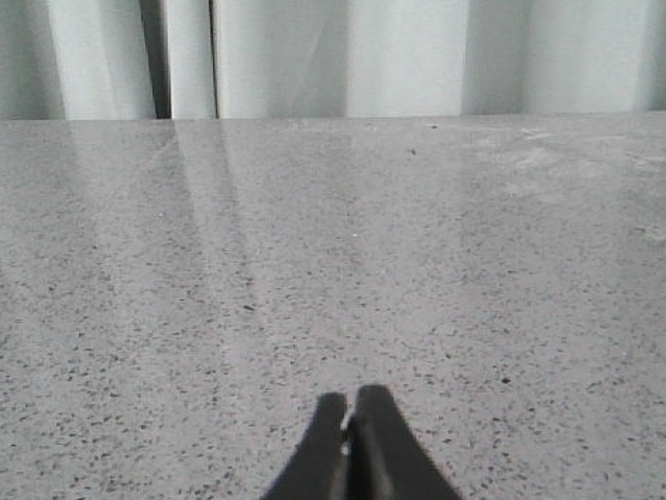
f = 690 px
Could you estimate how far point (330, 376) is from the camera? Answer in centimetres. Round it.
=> Depth: 28 centimetres.
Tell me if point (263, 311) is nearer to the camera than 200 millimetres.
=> No
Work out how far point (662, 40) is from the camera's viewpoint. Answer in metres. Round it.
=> 0.62 metres, roughly.
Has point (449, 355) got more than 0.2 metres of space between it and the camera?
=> Yes
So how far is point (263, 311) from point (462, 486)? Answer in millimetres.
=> My estimate is 138 millimetres.
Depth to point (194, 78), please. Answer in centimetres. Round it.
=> It's roughly 65 centimetres from the lens.
